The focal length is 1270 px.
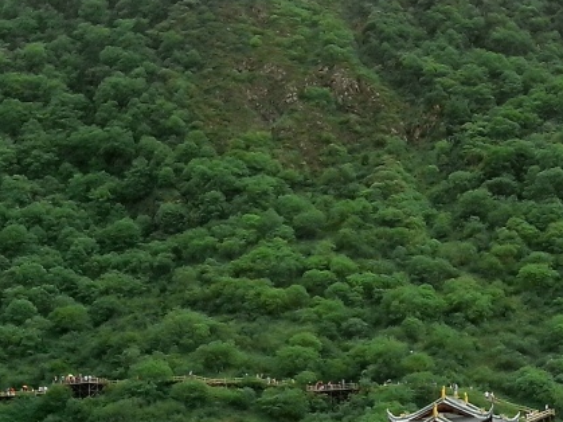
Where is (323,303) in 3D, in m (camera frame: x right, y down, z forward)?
(2.34, 5.14, 71.31)

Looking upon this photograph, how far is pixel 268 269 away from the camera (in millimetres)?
74352

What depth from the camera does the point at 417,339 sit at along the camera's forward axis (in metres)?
69.2

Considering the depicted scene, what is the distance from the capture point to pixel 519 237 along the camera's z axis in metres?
77.6

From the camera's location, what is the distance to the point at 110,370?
69.6 metres

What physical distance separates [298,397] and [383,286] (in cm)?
1196

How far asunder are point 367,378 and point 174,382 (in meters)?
9.83

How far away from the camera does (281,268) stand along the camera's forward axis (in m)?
74.1

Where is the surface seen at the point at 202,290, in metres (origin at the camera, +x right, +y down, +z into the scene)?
(-4.45, 4.55, 73.32)

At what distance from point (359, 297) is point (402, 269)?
4427 millimetres

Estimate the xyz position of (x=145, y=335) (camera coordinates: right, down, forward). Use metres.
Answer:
(-7.36, 6.81, 71.00)

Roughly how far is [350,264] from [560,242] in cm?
1306

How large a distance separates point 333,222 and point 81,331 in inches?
660

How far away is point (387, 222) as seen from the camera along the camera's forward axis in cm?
7938

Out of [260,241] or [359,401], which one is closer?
[359,401]

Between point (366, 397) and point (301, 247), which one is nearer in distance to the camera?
point (366, 397)

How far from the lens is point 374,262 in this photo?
2974 inches

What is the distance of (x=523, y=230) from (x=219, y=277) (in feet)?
62.5

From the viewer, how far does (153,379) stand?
215 feet

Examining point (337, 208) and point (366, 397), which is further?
point (337, 208)

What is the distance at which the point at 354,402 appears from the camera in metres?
64.1
